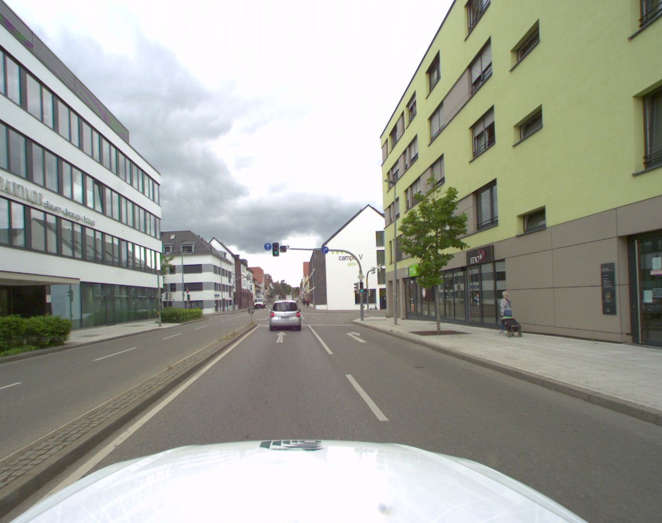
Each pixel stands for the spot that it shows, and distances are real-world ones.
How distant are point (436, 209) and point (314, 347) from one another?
7.11 meters

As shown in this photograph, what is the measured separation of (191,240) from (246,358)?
53527 mm

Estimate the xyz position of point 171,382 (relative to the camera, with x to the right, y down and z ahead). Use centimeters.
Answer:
(-281, 210, 625)

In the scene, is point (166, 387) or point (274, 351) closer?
point (166, 387)

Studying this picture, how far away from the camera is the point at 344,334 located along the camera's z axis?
16.3 metres

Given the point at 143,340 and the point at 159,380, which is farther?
the point at 143,340

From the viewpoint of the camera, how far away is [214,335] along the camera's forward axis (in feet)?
55.7

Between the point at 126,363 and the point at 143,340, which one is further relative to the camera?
the point at 143,340

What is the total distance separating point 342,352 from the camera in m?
10.6

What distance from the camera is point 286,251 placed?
95.8 feet

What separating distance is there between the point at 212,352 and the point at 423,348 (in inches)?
251

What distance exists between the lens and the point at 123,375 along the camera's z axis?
288 inches

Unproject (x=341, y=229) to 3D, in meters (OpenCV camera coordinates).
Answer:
(1.54, -4.91, 59.98)

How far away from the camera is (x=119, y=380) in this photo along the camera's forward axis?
673 centimetres

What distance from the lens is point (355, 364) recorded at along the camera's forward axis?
871cm

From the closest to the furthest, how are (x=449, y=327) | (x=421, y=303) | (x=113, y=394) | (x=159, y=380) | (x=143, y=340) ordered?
1. (x=113, y=394)
2. (x=159, y=380)
3. (x=143, y=340)
4. (x=449, y=327)
5. (x=421, y=303)

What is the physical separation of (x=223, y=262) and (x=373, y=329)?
51842 millimetres

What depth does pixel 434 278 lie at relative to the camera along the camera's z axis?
50.8 feet

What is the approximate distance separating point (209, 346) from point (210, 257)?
47852 mm

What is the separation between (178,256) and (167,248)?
2.07m

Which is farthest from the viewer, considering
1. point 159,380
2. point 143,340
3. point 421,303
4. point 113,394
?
point 421,303

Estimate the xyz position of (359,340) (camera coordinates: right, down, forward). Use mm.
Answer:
(1107, 2925, 14279)

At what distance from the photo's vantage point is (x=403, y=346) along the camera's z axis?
481 inches
